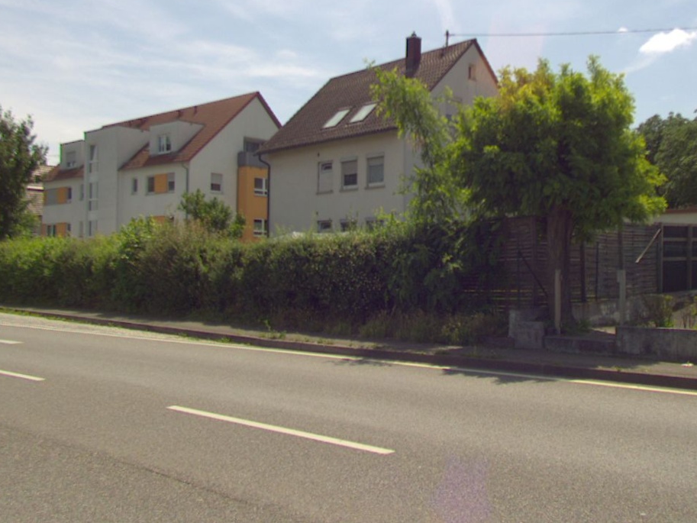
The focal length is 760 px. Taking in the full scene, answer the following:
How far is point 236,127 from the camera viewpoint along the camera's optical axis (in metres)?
53.2

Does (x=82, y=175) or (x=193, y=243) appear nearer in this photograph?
(x=193, y=243)

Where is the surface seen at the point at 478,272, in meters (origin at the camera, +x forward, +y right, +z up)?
(13.06, 2.26, -0.19)

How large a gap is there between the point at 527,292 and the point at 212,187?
4171 centimetres

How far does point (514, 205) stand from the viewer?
1198 centimetres

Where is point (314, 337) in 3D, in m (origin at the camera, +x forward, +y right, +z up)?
(14.01, -0.59, -1.34)

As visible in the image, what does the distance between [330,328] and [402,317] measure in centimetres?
175

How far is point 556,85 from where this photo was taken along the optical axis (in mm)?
12652

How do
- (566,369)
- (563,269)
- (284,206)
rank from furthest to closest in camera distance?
(284,206) > (563,269) > (566,369)

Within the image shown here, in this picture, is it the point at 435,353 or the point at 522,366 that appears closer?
the point at 522,366

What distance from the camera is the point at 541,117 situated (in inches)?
435

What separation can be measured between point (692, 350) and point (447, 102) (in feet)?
20.4

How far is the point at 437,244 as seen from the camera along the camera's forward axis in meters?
13.0

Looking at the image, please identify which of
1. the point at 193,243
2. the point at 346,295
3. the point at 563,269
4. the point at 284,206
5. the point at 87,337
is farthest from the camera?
the point at 284,206

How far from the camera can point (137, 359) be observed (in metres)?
12.4

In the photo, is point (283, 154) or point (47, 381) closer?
point (47, 381)

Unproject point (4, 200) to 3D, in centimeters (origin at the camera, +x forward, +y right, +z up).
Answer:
(3974, -1734, 303)

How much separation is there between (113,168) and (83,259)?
1281 inches

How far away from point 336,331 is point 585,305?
14.7ft

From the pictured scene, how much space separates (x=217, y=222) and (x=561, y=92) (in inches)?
1140

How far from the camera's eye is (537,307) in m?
12.4

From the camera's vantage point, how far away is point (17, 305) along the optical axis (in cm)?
2981

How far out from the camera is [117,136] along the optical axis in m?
55.9
